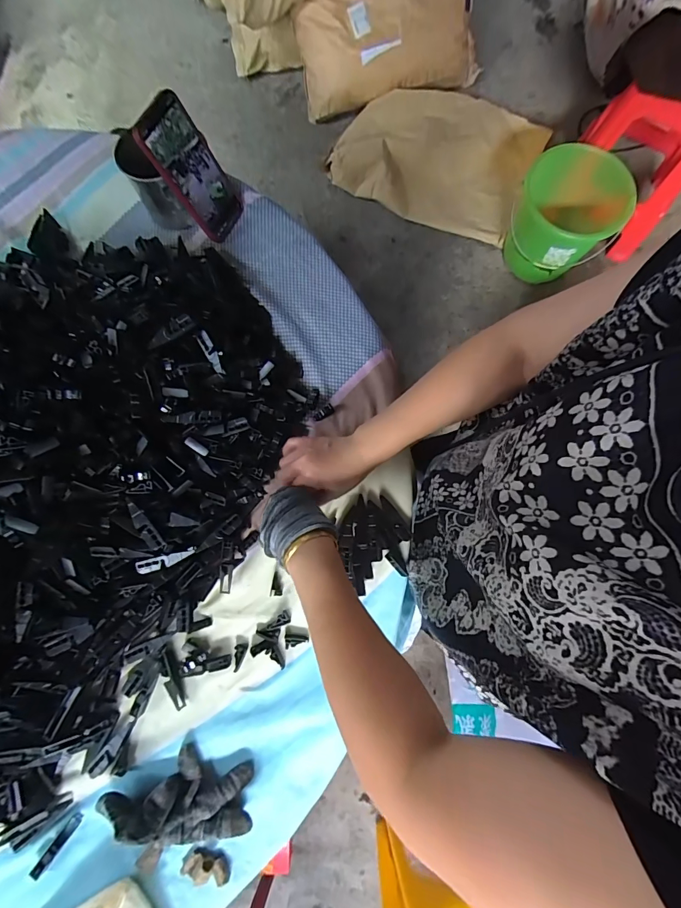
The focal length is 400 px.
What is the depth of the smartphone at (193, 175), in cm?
52.3
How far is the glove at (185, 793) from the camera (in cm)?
43.3
